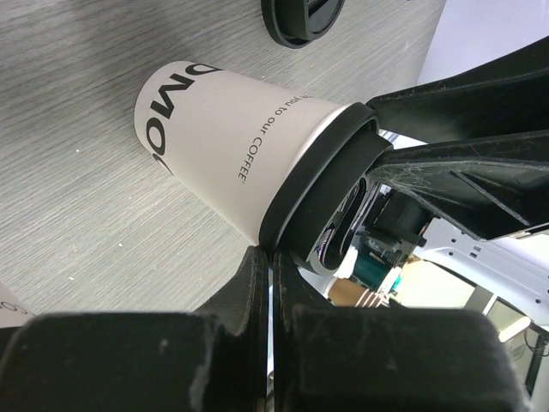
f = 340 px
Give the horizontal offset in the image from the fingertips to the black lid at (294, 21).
It comes to 1.8 cm to the right.
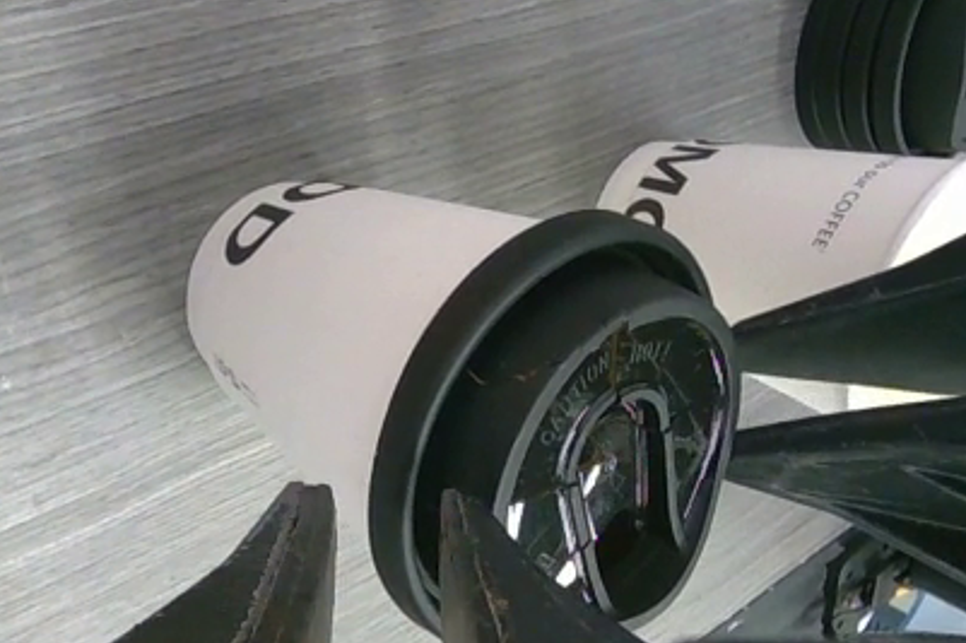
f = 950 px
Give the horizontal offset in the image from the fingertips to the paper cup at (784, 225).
It comes to 11.2 cm to the right.
